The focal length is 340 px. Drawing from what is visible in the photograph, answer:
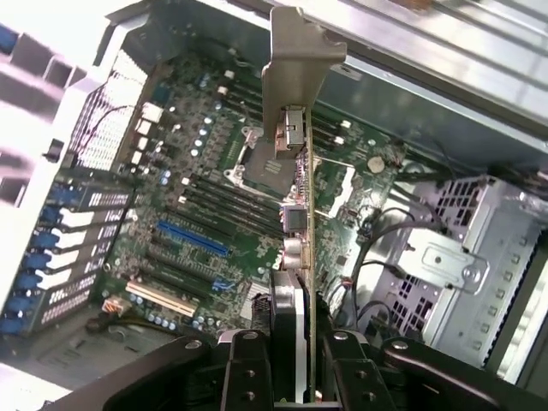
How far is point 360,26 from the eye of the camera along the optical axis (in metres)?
0.42

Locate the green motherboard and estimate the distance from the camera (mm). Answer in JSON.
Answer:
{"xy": [215, 197], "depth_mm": 406}

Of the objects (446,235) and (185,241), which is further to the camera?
(185,241)

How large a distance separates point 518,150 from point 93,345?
1.439 ft

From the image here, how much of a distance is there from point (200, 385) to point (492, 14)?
53.1 cm

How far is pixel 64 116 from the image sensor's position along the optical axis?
0.839 feet

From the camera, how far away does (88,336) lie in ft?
1.13

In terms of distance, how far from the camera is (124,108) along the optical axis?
347 mm

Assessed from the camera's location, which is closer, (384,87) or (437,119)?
(384,87)

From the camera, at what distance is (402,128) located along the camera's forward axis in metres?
0.37

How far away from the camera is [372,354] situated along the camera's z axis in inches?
4.06

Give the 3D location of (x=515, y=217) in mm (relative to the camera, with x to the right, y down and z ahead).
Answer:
(242, 8, 332)

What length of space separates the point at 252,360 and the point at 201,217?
0.33 meters

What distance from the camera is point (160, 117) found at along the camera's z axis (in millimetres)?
376

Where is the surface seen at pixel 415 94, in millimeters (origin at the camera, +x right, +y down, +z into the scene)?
(112, -90, 262)

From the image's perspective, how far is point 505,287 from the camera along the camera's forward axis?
333mm

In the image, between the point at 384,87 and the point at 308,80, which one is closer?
the point at 308,80

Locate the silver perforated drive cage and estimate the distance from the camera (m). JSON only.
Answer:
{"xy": [467, 248], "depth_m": 0.334}

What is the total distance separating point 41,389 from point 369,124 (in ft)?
1.34

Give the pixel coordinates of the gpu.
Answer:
(297,201)
